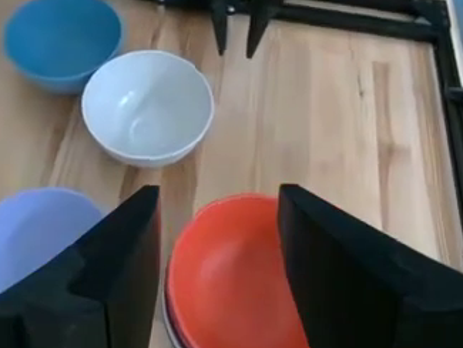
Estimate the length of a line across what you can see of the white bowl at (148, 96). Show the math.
Physical size ≈ 14.6 cm
Opposite edges: (106, 148), (192, 63)
Apparent size = √((192 - 106)² + (148 - 63)²) = 121 px
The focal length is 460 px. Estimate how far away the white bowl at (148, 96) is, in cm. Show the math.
Distance from the camera = focal length · physical size / apparent size = 460 · 14.6 / 121 = 55.5 cm
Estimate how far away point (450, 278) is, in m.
0.062
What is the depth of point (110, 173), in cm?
56.3
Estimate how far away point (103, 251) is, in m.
0.071
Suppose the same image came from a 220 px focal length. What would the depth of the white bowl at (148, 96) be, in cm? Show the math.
Distance from the camera = focal length · physical size / apparent size = 220 · 14.6 / 121 = 26.5 cm
